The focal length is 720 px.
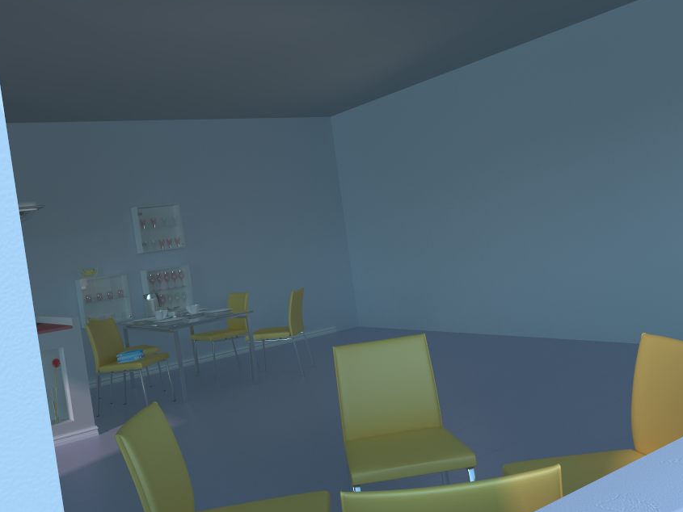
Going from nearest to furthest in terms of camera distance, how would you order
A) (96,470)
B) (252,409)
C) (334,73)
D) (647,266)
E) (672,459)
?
(672,459), (96,470), (252,409), (647,266), (334,73)

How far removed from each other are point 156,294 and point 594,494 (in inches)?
230

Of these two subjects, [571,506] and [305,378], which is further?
[305,378]

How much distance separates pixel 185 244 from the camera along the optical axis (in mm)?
7108

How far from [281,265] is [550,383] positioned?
400 centimetres

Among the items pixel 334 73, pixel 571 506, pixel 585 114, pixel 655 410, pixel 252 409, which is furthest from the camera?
pixel 334 73

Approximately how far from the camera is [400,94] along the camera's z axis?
742cm

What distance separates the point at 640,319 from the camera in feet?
17.5

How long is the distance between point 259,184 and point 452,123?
2.24 metres

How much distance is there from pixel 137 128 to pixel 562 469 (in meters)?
6.01

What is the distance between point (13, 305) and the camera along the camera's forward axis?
1.27 ft

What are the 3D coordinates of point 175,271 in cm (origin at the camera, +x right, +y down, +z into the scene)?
(-164, 16, 703)

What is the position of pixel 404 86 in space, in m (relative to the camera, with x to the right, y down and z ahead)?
(0.64, -1.71, 7.27)

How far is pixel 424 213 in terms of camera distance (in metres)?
7.24

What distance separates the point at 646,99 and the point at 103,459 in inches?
173

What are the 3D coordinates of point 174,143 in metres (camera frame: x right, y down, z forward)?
(-1.71, -1.15, 7.27)

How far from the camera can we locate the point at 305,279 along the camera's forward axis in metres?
8.10

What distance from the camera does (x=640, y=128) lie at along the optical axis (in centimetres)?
525

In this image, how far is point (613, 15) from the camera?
5432mm

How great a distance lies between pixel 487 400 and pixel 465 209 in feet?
9.13

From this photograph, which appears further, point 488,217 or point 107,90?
point 488,217

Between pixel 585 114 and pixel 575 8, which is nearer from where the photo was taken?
pixel 575 8

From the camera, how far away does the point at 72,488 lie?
3.62 meters
